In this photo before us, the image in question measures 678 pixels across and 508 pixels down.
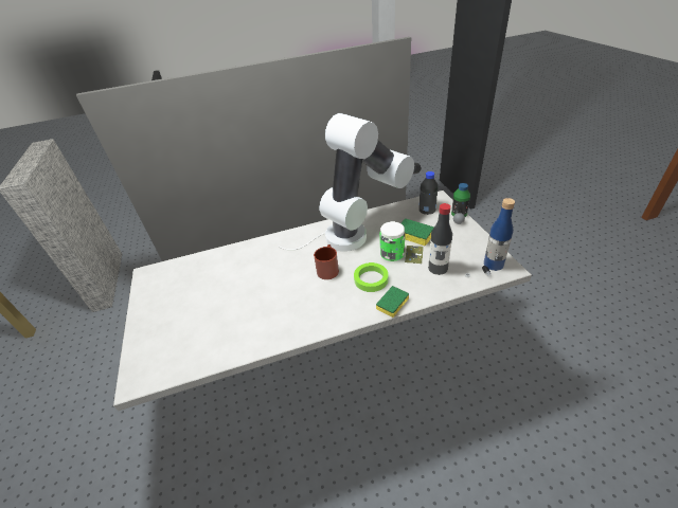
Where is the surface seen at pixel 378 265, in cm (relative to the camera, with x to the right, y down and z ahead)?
(12.4, 3.5, 119.0)

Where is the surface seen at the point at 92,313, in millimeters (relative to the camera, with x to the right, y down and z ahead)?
(-1356, 330, 2104)

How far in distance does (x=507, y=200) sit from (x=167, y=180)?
1.244 meters

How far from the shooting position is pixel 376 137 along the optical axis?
1134 millimetres

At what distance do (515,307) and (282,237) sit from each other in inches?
48.74

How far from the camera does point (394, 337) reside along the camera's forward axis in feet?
5.970

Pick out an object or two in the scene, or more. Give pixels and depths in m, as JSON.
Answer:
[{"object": "mug", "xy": [327, 267], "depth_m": 1.160}, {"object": "card", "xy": [414, 254], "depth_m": 1.248}, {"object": "jar", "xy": [392, 241], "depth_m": 1.174}, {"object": "bottle", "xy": [500, 237], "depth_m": 1.082}]

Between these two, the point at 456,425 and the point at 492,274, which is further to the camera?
the point at 456,425

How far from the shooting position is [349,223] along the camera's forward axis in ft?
3.984

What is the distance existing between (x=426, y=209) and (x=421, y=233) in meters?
0.159

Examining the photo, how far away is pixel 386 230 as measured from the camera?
3.888 feet

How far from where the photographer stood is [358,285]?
1.145 meters

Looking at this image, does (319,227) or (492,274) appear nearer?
(492,274)

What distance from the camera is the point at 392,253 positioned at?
3.952 ft

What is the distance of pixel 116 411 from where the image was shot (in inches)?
64.93

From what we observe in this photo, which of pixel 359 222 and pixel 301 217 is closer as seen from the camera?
pixel 359 222

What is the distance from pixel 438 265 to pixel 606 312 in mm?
1217

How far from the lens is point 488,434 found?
1.447 metres
